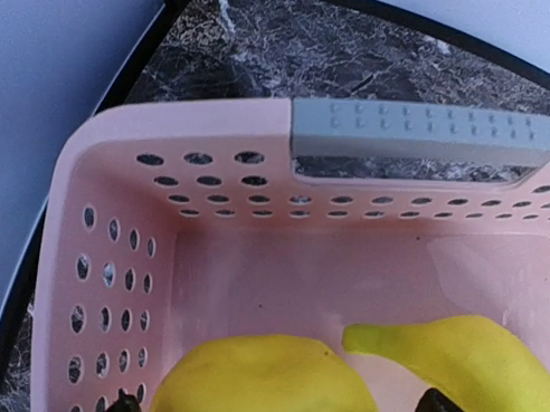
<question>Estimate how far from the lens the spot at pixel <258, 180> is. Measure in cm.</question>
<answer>12.4 cm</answer>
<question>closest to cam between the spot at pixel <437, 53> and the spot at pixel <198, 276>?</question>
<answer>the spot at pixel <198, 276></answer>
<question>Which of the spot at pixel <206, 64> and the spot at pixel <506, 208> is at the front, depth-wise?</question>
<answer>the spot at pixel <506, 208></answer>
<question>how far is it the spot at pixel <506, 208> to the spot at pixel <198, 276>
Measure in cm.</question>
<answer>13.4 cm</answer>
